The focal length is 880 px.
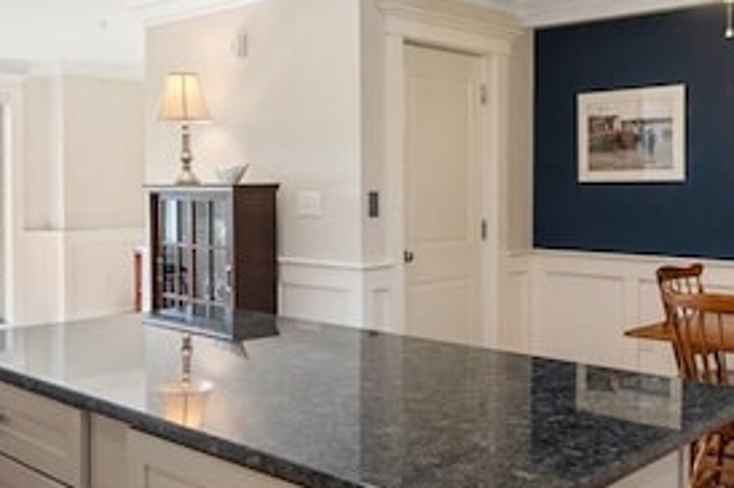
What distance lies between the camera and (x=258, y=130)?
464 cm

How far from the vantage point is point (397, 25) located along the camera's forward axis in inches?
172

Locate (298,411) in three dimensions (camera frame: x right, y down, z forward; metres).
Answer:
(-0.14, 0.32, 1.72)

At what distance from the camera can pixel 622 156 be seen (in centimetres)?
518

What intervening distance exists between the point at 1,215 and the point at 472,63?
463 centimetres

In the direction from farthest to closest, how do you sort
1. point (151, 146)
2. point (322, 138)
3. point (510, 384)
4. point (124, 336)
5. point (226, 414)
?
point (151, 146) → point (322, 138) → point (124, 336) → point (510, 384) → point (226, 414)

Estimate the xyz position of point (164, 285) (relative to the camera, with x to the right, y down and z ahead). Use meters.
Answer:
(-1.13, 0.22, 4.84)

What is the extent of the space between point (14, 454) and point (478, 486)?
1220mm

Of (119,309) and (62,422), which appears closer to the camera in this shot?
(62,422)

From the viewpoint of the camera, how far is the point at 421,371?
2.10m

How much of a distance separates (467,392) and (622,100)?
3.67m

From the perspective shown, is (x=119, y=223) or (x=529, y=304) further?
(x=119, y=223)

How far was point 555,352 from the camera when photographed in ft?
18.1

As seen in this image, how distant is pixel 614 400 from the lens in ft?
6.04

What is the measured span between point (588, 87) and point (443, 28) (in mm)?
1104

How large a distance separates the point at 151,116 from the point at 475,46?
1953mm

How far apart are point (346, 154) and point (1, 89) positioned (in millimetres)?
4506

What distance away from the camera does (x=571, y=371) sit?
213 cm

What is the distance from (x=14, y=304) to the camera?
299 inches

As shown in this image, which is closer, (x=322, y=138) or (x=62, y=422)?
(x=62, y=422)

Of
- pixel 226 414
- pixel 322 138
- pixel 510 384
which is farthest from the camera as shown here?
pixel 322 138

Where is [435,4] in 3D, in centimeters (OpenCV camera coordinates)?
(35, -128, 462)

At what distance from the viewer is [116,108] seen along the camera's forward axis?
7971 mm
